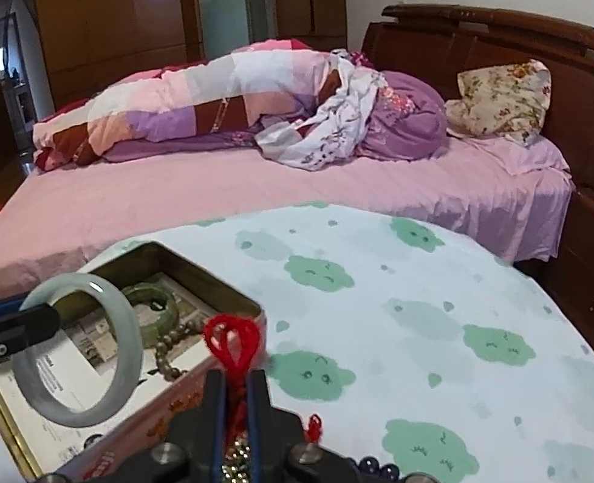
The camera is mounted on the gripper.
Prompt: The point at <246, 203> is how far from the camera? [cm] Return JSON.
Response: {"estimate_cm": 82.8}

Prompt: The point at <217, 34> is how far from the camera? [cm] Return JSON.
Response: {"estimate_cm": 335.6}

Prompt: The point at <11, 231> is how far from the camera? [cm] Return JSON.
Response: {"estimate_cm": 75.5}

Prompt: The point at <287, 325> is how far from the camera? [cm] Return JSON.
Response: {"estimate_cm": 30.5}

Prompt: The point at <451, 384> is how far from the camera? [cm] Return JSON.
Response: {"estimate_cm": 25.1}

